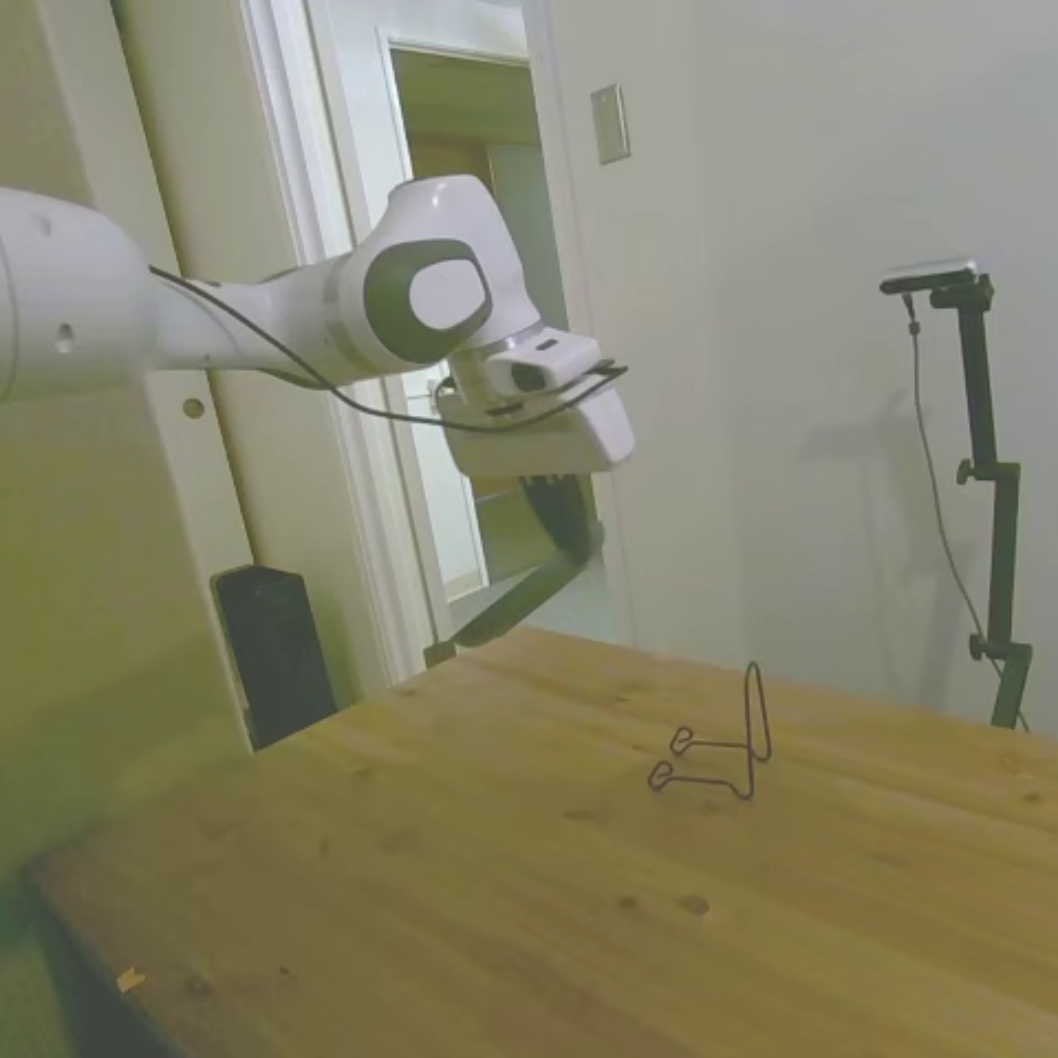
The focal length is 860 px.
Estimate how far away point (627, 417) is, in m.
0.718
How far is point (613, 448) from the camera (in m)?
0.705
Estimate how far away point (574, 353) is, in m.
0.690
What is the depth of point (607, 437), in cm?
70.0
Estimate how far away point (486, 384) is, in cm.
71.2
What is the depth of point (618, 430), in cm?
70.9
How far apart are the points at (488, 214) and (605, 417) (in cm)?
18.1
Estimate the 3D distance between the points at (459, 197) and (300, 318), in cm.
15.1
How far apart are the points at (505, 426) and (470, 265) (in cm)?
16.4
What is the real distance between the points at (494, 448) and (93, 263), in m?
0.382
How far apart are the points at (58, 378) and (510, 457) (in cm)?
38.1
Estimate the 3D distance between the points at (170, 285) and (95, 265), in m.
0.152
